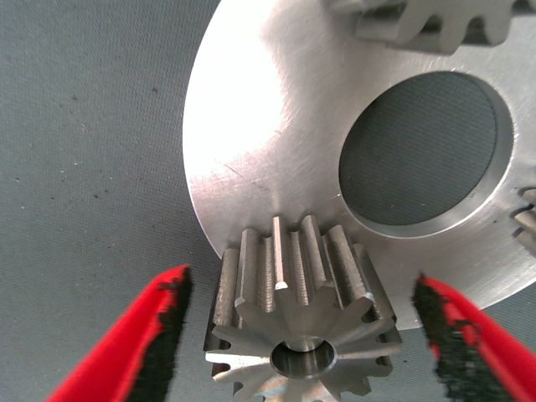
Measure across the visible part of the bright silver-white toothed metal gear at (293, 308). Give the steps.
True size ≈ 4.4 cm
Edge pixels: (213, 308), (391, 308)
Size in the image = 391 − 213 = 178 px
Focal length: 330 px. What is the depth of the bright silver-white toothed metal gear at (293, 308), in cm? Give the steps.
Depth = focal length × true size / size in the image = 330 × 4.4 / 178 = 8.2 cm
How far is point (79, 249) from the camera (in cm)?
11.4
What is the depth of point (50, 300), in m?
0.125
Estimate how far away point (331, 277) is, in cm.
7.6
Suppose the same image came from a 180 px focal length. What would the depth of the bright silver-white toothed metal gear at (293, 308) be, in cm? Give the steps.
Depth = focal length × true size / size in the image = 180 × 4.4 / 178 = 4.4 cm
